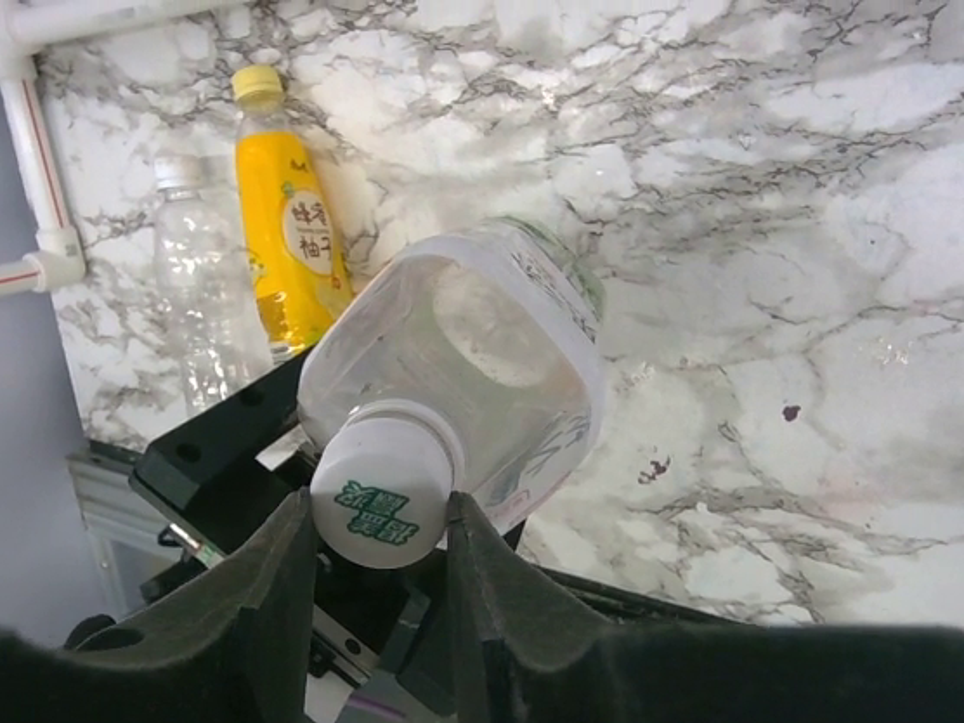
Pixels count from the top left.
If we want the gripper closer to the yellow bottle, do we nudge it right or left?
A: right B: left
B
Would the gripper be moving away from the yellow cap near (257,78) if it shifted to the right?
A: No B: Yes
B
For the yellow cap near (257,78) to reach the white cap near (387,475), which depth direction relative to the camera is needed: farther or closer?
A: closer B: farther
A
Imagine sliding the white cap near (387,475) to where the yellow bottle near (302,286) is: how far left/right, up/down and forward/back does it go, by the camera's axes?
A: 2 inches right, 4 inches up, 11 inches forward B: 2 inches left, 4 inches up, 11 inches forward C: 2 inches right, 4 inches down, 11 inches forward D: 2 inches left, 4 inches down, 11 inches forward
B
